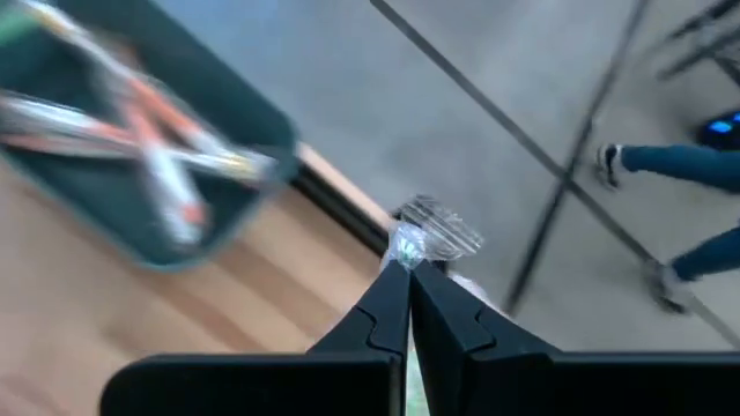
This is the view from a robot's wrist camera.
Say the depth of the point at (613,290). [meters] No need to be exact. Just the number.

1.75

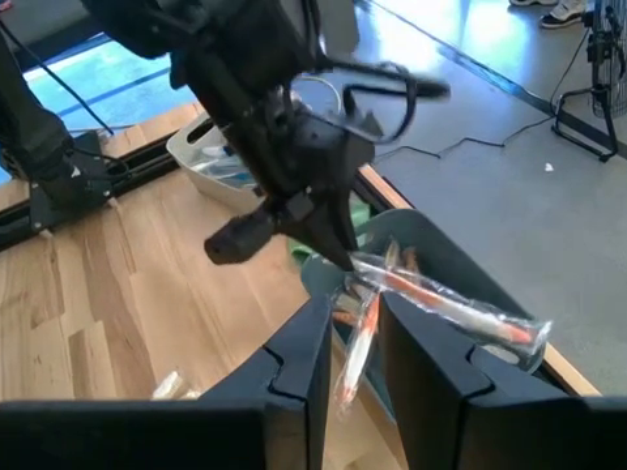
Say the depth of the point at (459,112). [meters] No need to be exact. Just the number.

1.98

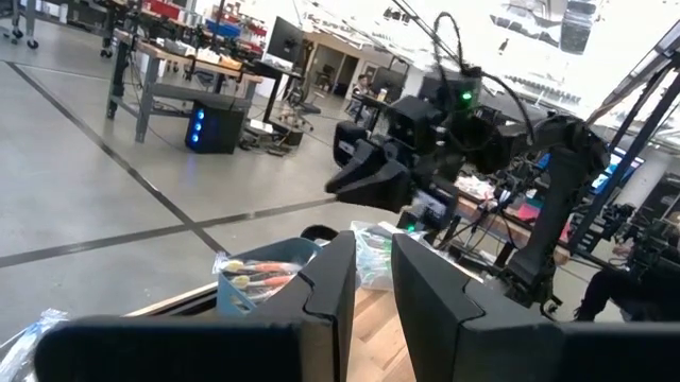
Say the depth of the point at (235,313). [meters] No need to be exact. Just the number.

0.45

